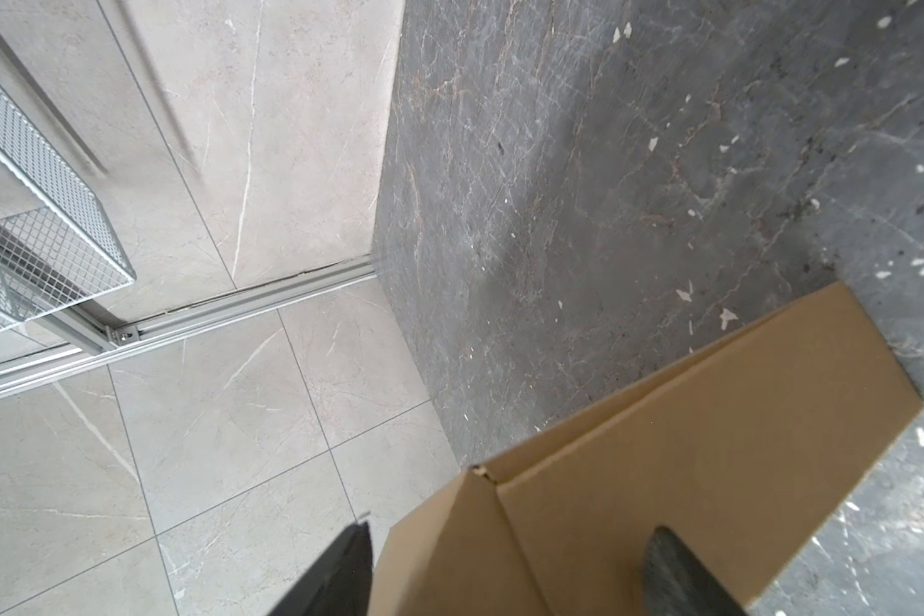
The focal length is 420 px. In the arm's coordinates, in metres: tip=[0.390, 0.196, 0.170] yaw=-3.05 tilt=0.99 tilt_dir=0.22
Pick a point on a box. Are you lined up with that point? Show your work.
Box: pixel (681, 469)
Spot straight below the gripper: (514, 545)
Error right in the image ≈ 0.007 m
Error up in the image ≈ -0.002 m
Image right, in the arm's axes = (cos(yaw), sin(yaw)) = (cos(-3.05), sin(-3.05)) = (-0.996, -0.091)
Image up, in the arm's axes = (-sin(yaw), cos(yaw)) = (0.091, -0.996)
Move = error right * image right + error up * image up = 0.007 * (-0.996, -0.091) + (-0.002) * (0.091, -0.996) = (-0.007, 0.001) m
New position = tip + move = (0.390, 0.196) + (-0.007, 0.001) = (0.383, 0.197) m
Distance to move = sqrt((-0.007)^2 + 0.001^2) = 0.007 m
Lined up (within 0.02 m)? 0.007 < 0.02, so yes
